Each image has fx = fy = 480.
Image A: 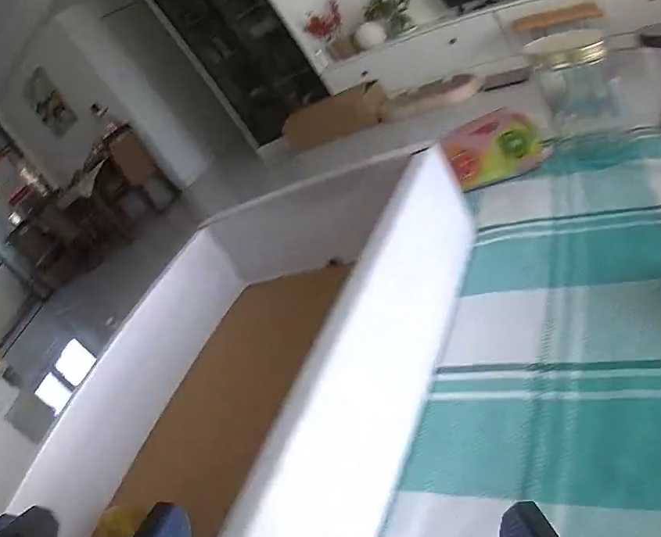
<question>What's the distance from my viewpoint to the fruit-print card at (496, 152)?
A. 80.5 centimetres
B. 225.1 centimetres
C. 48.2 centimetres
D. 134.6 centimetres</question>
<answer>C.</answer>
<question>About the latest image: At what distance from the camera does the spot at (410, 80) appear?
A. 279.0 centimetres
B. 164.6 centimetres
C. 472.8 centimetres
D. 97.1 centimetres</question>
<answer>A.</answer>
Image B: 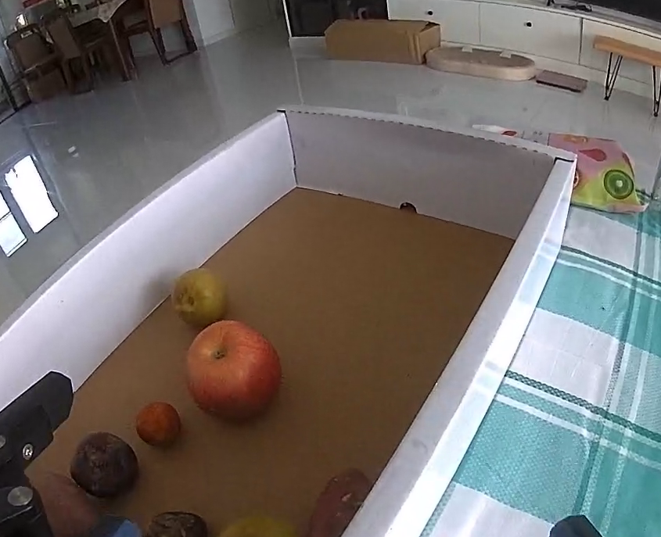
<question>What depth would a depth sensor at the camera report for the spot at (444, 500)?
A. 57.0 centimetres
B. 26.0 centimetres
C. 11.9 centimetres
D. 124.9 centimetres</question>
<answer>B.</answer>
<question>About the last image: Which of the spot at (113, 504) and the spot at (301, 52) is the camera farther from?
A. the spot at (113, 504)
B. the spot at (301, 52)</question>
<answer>B.</answer>
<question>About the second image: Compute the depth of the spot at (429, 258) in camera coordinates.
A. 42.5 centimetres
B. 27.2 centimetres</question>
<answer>A.</answer>
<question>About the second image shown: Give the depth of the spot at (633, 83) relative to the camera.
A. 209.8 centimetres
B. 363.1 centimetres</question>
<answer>A.</answer>
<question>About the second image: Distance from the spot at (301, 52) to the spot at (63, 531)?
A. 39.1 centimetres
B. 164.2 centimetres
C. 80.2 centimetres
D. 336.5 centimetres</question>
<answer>D.</answer>
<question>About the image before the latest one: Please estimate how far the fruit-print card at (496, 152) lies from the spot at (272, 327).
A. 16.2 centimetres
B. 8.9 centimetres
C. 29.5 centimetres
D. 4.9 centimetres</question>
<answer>C.</answer>
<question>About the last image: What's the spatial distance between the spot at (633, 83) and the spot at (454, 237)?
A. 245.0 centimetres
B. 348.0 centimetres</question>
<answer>A.</answer>
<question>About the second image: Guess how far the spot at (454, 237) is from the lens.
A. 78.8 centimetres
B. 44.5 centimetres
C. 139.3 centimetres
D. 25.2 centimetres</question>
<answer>B.</answer>
